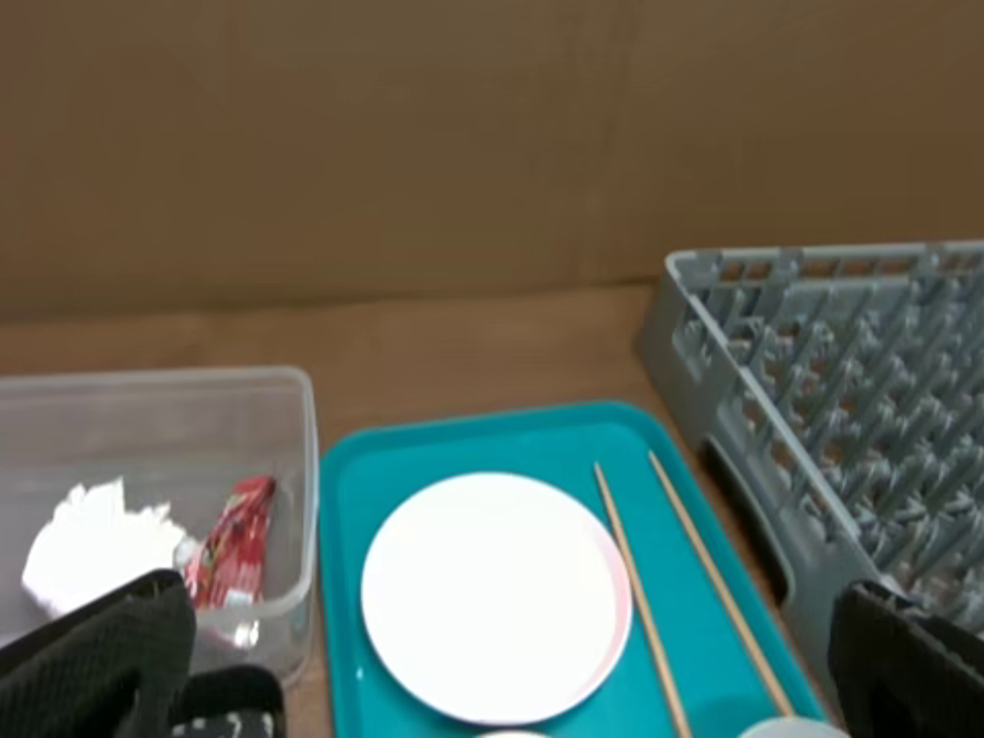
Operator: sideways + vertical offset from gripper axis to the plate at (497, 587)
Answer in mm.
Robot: 12 to the left, 276 down
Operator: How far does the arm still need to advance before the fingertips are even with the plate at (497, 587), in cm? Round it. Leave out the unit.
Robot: 29
